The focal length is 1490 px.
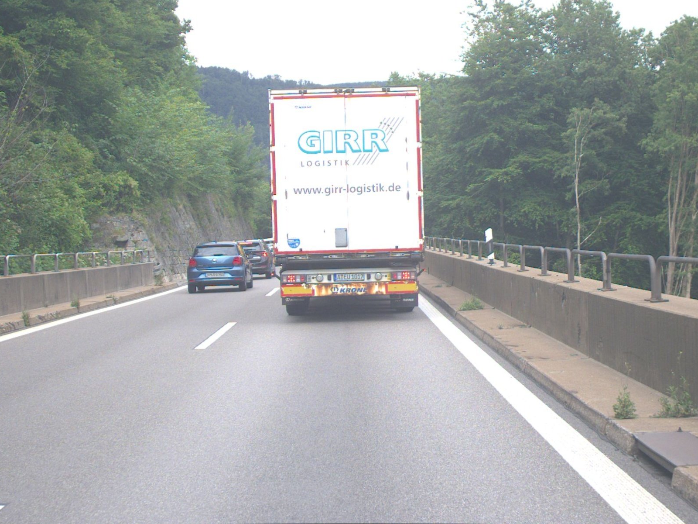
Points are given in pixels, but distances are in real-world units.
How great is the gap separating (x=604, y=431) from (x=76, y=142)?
1779 inches

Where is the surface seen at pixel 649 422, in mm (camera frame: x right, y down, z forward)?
(2176, 1149, 10811)

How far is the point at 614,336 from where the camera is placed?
1492 cm

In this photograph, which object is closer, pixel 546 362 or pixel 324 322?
pixel 546 362

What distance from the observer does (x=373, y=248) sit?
24.5m

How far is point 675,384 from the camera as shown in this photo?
12022 mm

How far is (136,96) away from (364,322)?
1332 inches

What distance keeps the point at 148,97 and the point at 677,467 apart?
57608 mm

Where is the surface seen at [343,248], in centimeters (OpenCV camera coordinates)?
(-9, -22, 2452)

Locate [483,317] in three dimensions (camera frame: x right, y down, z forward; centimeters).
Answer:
(211, 87, 2348)

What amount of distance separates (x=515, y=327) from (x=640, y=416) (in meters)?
10.0

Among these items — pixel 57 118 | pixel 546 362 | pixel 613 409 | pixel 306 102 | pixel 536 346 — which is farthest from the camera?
pixel 57 118

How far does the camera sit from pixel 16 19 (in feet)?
179

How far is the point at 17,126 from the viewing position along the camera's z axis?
47815 millimetres

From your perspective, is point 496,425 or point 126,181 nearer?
point 496,425

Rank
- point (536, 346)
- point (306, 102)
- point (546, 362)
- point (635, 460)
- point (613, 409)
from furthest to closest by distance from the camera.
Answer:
1. point (306, 102)
2. point (536, 346)
3. point (546, 362)
4. point (613, 409)
5. point (635, 460)

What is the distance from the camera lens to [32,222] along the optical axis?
155 ft

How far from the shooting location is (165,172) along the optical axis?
188 feet

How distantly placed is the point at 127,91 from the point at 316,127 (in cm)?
3640

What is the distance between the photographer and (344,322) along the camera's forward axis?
2502cm

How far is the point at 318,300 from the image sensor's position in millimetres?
26994

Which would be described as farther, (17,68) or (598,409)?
(17,68)

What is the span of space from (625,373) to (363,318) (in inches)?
483
